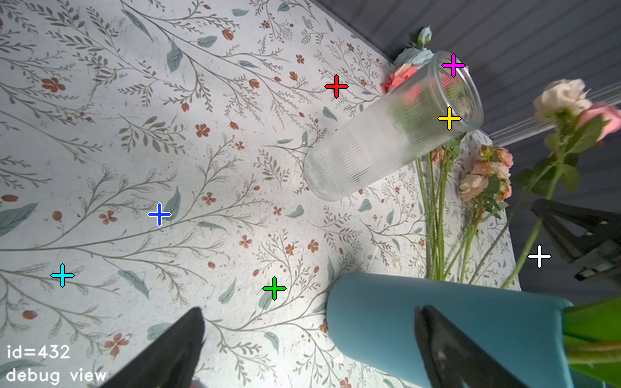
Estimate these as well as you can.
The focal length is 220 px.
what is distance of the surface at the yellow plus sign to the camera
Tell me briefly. 168 millimeters, roughly.
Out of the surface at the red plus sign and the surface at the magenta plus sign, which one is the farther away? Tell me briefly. It's the surface at the red plus sign.
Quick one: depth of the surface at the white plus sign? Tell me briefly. 612 millimeters from the camera.
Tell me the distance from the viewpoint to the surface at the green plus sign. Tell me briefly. 262 millimeters from the camera.
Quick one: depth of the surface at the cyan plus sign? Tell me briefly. It's roughly 179 millimeters from the lens.
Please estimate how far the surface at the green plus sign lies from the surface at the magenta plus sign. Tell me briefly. Close to 277 millimeters.
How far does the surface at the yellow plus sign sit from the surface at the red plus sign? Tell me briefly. I'd say 275 millimeters.
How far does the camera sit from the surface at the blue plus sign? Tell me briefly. Its depth is about 222 millimeters.
